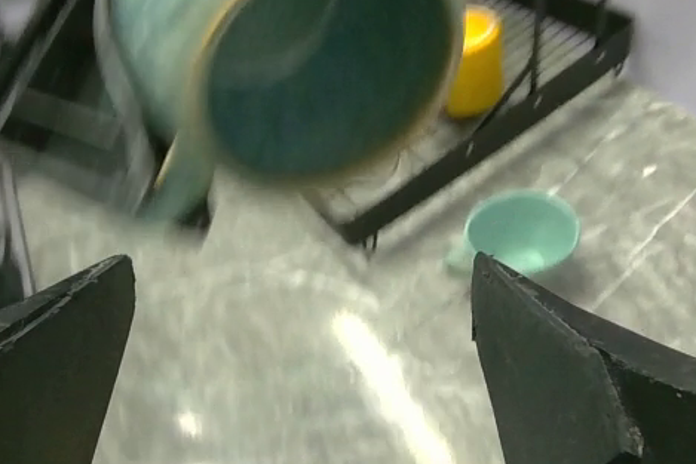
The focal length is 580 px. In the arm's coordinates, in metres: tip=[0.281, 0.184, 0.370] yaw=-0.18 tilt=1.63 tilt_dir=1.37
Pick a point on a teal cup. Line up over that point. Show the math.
Teal cup: pixel (279, 22)
Spot straight below the gripper: below the image
Offset right in the image: about -0.002 m
Offset up in the image: about 0.079 m
Image right, in the arm's axes = (cos(yaw), sin(yaw)) = (cos(-0.18), sin(-0.18)) = (0.984, -0.179)
Image up, in the arm's axes = (-sin(yaw), cos(yaw)) = (0.179, 0.984)
Move = offset right * image right + offset up * image up = -0.002 * (0.984, -0.179) + 0.079 * (0.179, 0.984) = (0.012, 0.078) m
New position = tip + move = (0.281, 0.184) + (0.012, 0.078) = (0.293, 0.262) m
Distance to move = sqrt(0.012^2 + 0.078^2) = 0.079 m
Lined up before the move (within 0.02 m)? 0.079 >= 0.02, so no
